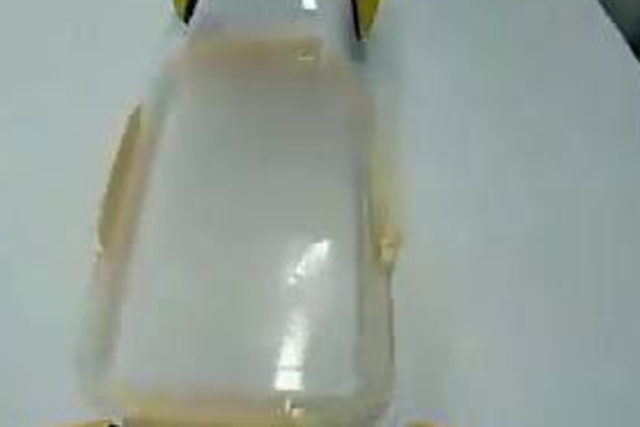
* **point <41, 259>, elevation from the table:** 0.0 cm
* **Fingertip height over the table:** 3.7 cm
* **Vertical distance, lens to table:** 16.8 cm
